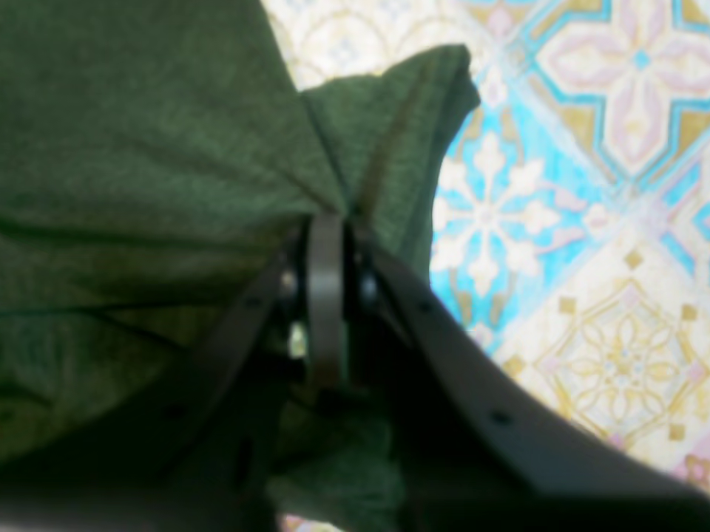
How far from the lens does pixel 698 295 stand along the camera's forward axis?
18.4 cm

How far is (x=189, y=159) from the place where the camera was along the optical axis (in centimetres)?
13.9

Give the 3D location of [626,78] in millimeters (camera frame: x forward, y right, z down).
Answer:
(178, 115, -80)

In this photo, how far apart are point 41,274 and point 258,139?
88mm

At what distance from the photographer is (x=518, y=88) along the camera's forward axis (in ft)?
0.569

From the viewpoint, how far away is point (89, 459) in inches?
1.82

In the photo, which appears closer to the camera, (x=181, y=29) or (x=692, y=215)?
(x=181, y=29)

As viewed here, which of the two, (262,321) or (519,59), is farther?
(519,59)

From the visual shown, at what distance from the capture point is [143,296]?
13.9cm

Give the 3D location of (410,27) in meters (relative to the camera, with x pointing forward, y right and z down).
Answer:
(0.168, 0.022, -0.098)

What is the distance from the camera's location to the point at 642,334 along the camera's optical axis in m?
0.182

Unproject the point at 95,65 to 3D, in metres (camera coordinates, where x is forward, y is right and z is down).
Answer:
(0.137, -0.091, -0.071)

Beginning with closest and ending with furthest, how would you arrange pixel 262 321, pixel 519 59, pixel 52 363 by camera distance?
pixel 262 321
pixel 52 363
pixel 519 59

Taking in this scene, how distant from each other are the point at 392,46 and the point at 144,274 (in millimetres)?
132

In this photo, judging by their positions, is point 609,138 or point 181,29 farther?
point 609,138

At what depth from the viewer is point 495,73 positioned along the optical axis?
0.172 metres

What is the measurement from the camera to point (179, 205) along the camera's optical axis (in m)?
0.135

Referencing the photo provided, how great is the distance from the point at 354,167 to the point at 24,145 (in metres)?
0.115

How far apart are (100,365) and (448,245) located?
0.458ft

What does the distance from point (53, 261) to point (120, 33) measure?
83 millimetres

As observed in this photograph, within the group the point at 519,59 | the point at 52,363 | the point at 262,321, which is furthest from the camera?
the point at 519,59

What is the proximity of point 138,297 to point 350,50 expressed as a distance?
0.127 m

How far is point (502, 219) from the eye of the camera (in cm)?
17.4
